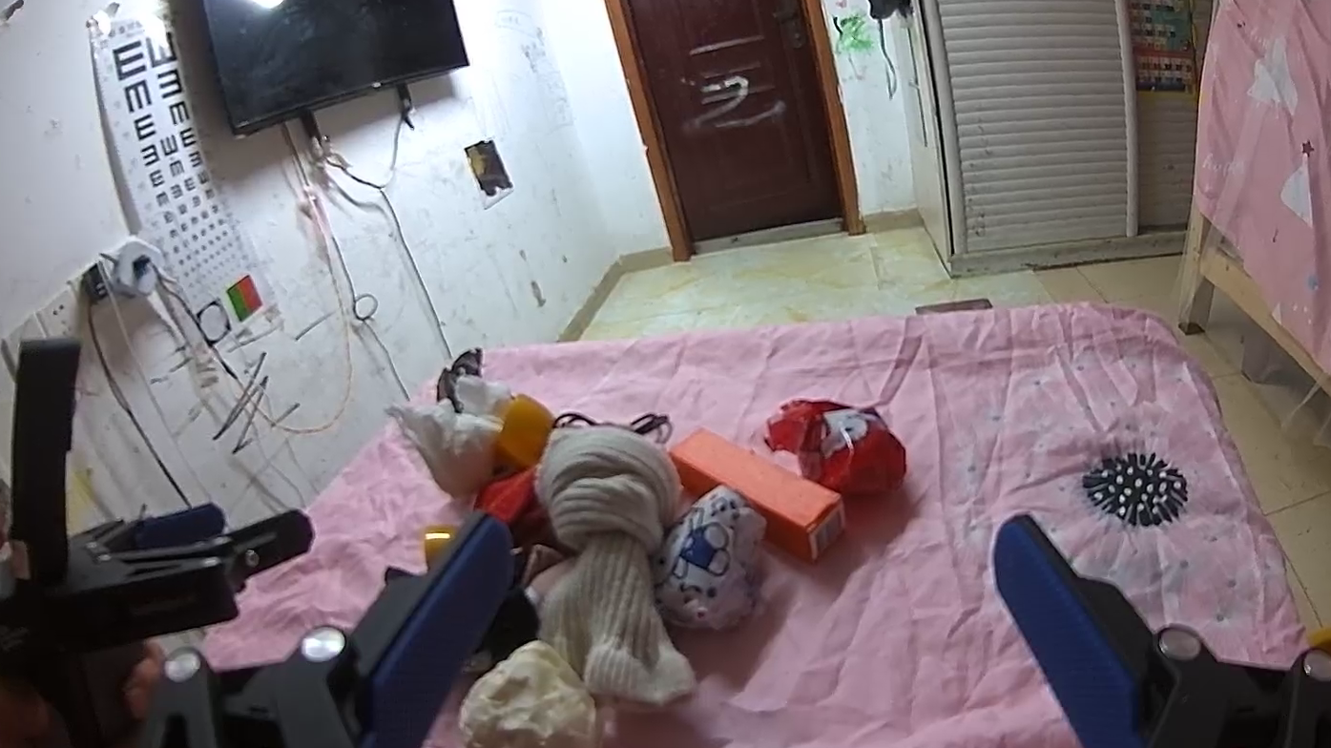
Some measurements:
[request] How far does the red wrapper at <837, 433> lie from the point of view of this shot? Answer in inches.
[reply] about 10.5 inches
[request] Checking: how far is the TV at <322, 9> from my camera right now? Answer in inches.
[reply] about 35.8 inches
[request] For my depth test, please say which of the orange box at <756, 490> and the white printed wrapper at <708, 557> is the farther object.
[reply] the orange box
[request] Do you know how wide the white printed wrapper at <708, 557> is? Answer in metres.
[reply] about 0.042 metres
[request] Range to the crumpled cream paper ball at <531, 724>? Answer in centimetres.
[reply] about 15.5 centimetres
